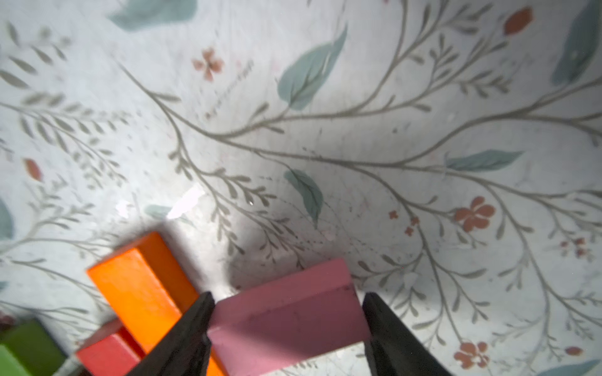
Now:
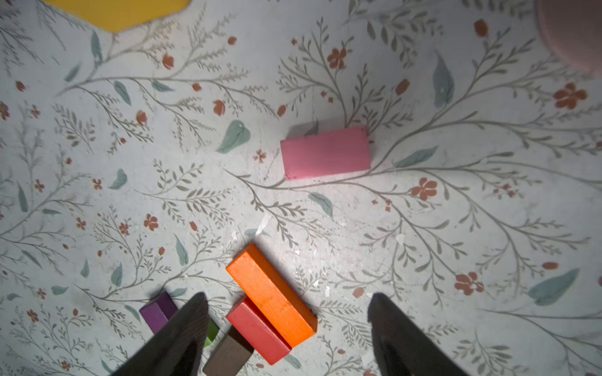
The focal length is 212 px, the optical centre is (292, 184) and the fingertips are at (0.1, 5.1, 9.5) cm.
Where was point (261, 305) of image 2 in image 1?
[149, 345]
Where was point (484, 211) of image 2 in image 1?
[536, 268]
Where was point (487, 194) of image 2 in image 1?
[552, 245]
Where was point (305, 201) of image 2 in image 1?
[277, 182]
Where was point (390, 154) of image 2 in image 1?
[448, 143]
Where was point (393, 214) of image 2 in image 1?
[414, 241]
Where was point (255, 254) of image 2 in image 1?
[156, 254]
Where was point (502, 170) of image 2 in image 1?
[587, 218]
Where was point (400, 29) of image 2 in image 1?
out of view
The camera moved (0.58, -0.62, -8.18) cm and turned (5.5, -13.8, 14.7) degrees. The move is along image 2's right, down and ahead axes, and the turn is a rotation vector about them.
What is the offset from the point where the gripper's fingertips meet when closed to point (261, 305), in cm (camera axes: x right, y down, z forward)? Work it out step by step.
Same point in image 1: (149, 345)
Lens distortion: small
Corrected for the turn = (149, 345) rotated by (-5.5, 13.8, -14.7) degrees = (250, 385)
Parallax in y = 385 - 305 = 80 px
Pixels from centre = 385 - 184 = 201 px
Depth = (focal length · move down - pixels from centre · move ahead) / parallax = (212 · (-0.62) - 201 · (-8.18)) / 80 = (-131.44 - (-1644.18)) / 80 = 1512.74 / 80 = 18.9 cm
Right of the camera ≈ -2.8 cm
Down from the camera ≈ 10.1 cm
From the fingertips = (right, down, depth) - fingertips = (-2.8, 10.1, 18.9) - (0.1, 5.1, 9.5) = (-2.9, 5.0, 9.4) cm
Would the fingertips close on that exact spot? no
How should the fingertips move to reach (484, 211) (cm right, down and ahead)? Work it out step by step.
Same point in image 1: (536, 268)
Lens distortion: small
Corrected for the turn = (536, 268) rotated by (-5.5, 13.8, -14.7) degrees = (749, 230)
Parallax in x = 749 - 484 = 265 px
Pixels from centre = 749 - 292 = 457 px
Depth = (focal length · move right - pixels from centre · move ahead) / parallax = (212 · 0.58 - 457 · (-8.18)) / 265 = (122.96 - (-3738.26)) / 265 = 3861.22 / 265 = 14.6 cm
Right of the camera = (x - centre x) · depth / focal length = (484 - 292) · 14.6 / 212 = 13.2 cm
Down from the camera = (y - centre y) · depth / focal length = (211 - 184) · 14.6 / 212 = 1.9 cm
From the fingertips = (right, down, depth) - fingertips = (13.2, 1.9, 14.6) - (0.1, 5.1, 9.5) = (13.1, -3.2, 5.1) cm
Would the fingertips close on that exact spot? no
